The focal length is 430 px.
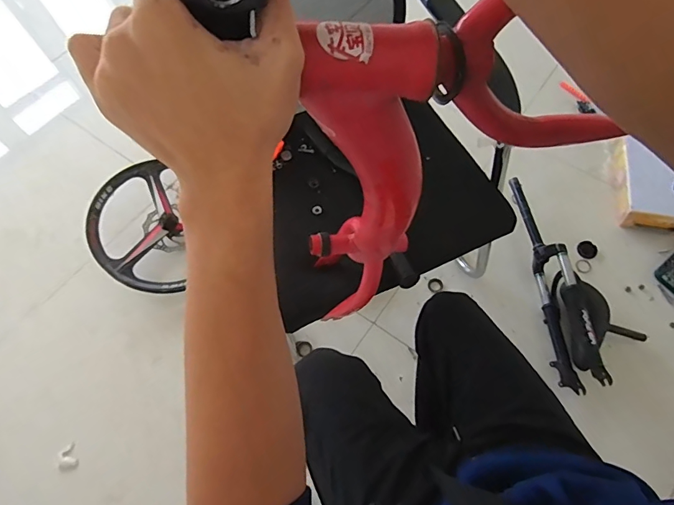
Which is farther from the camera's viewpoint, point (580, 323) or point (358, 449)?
point (580, 323)

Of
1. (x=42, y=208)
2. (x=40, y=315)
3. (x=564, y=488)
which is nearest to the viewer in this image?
(x=564, y=488)

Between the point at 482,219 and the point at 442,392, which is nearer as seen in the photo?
the point at 442,392

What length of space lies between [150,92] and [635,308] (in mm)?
1304

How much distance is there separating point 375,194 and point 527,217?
0.922 metres

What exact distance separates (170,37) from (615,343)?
47.92 inches

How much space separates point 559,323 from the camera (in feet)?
3.608

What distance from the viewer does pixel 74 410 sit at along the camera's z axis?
115.0cm

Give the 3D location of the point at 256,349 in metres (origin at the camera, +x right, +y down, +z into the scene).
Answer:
(-0.045, 0.054, 0.248)

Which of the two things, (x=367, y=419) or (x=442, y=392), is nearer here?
(x=367, y=419)

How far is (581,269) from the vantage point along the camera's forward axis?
3.872 feet

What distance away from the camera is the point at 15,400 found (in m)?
1.161

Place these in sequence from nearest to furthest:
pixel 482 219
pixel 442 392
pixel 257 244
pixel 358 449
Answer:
pixel 257 244 < pixel 358 449 < pixel 442 392 < pixel 482 219

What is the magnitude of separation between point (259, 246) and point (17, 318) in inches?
51.36

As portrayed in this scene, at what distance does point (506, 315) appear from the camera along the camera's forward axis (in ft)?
3.751

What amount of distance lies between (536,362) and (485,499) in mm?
717

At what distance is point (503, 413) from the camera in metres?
0.615

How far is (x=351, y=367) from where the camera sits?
2.297ft

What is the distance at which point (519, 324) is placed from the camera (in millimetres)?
1122

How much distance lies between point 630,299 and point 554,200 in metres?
0.344

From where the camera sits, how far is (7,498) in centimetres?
107.9

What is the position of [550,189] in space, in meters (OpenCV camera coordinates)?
(0.632, -0.186, 1.232)

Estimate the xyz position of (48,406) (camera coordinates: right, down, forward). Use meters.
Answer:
(-0.718, 0.387, 1.155)
